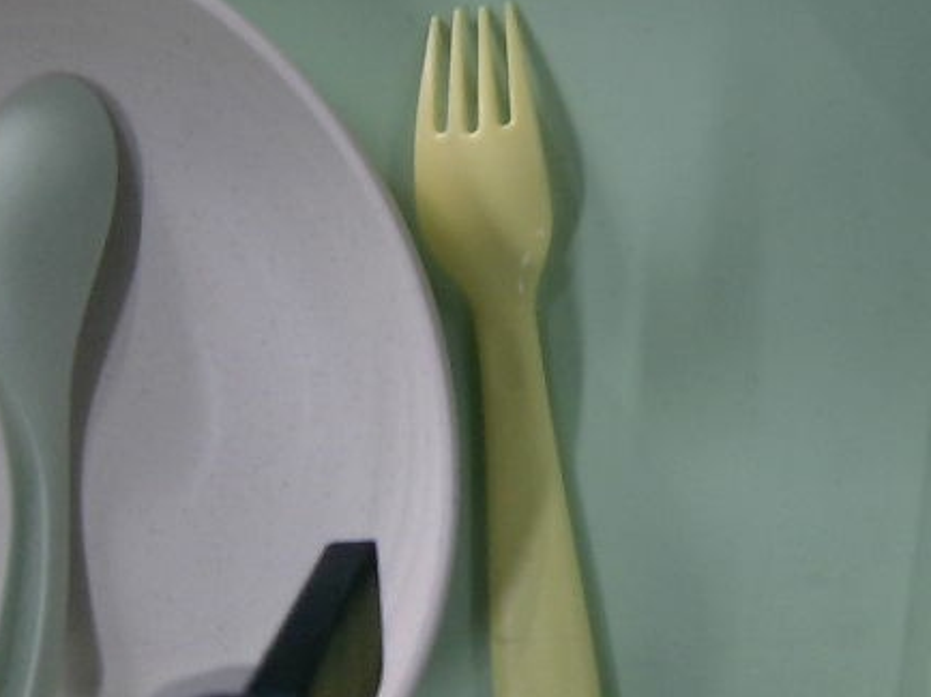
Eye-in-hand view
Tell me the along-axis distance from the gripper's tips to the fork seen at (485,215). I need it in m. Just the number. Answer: 0.03
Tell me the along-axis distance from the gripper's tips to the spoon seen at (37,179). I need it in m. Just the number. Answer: 0.03
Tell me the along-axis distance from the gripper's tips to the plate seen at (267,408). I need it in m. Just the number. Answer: 0.04
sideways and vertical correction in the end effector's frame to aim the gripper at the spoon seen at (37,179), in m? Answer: 0.12 to the left; 0.06 up
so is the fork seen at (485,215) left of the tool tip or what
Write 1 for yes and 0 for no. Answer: 1
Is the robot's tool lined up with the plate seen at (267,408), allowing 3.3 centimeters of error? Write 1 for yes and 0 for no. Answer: 0
